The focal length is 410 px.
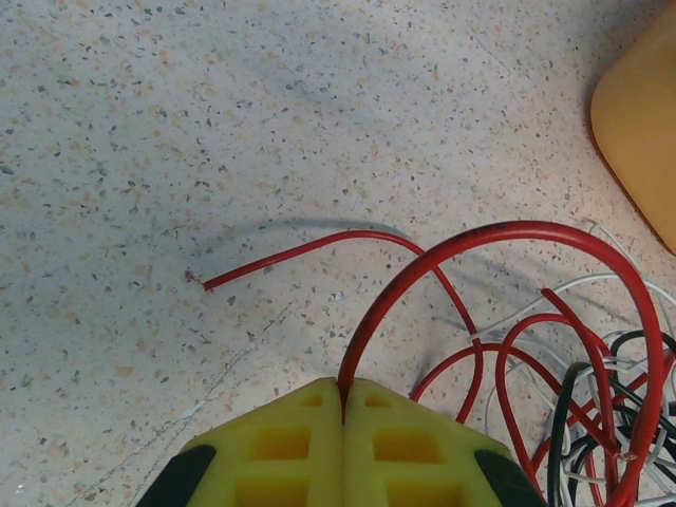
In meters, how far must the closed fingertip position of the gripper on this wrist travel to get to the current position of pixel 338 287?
0.083

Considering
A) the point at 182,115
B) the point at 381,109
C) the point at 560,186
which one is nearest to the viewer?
the point at 182,115

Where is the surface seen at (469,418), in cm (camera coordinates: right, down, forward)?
(6.0, 7.5, 18.6)

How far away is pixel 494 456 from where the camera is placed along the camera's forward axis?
6.1 cm

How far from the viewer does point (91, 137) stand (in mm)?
149

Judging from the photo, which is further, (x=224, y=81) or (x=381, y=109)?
(x=381, y=109)

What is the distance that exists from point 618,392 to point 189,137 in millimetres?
227

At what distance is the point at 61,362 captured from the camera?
5.27 inches

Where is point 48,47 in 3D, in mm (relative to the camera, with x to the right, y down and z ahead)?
(-106, -75, 149)

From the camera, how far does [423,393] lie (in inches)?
7.05

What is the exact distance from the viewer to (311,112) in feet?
0.600

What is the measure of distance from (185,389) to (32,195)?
0.085 metres

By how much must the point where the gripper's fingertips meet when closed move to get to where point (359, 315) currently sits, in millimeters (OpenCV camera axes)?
(8, -8, 82)

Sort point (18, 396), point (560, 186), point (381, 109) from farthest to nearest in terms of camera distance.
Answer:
point (560, 186), point (381, 109), point (18, 396)

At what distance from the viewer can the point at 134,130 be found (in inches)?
6.09

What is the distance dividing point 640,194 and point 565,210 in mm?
51

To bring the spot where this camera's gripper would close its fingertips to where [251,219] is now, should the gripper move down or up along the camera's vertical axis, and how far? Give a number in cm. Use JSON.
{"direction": "up", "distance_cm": 4.8}

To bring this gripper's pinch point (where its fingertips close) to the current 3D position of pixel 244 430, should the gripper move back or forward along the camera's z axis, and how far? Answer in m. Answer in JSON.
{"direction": "back", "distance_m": 0.025}

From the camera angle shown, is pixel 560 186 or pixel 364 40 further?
pixel 560 186

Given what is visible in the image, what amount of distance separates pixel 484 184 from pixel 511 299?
0.198ft

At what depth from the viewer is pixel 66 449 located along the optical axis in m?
0.130

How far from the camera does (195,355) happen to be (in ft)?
0.489

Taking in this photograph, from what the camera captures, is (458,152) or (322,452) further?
(458,152)

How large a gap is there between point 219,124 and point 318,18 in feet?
0.246

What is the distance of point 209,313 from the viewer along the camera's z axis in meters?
0.153

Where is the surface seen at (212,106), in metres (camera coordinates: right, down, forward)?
(-0.051, -0.060, 0.167)

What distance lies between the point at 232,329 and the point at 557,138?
0.691ft
